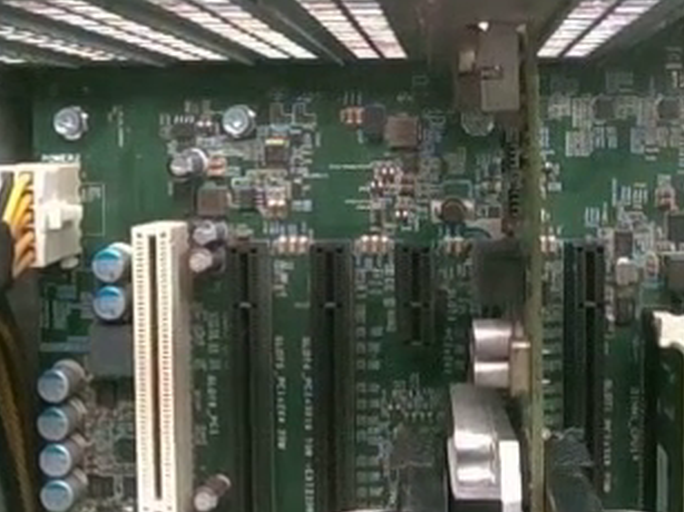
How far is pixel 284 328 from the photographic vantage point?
222 mm

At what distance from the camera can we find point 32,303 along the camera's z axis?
0.741ft

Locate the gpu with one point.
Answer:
(531, 312)

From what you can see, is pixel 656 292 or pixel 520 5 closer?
pixel 520 5

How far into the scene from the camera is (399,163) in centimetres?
21.4

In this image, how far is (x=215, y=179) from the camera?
220 millimetres

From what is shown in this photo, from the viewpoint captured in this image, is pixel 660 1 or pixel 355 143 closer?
pixel 660 1

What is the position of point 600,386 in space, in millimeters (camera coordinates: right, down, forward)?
(63, 32, 210)

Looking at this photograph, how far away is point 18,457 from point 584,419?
137 millimetres

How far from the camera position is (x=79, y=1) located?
0.12 m

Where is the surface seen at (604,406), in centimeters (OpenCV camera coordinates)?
(6.4, 3.7, 21.2)

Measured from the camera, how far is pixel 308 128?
0.22m

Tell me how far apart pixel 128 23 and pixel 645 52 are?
4.81 inches

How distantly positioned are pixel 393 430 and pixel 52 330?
8.9 cm

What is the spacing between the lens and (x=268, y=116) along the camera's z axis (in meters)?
0.22

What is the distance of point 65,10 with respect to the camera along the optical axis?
132 millimetres

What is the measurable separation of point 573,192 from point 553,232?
0.036 ft
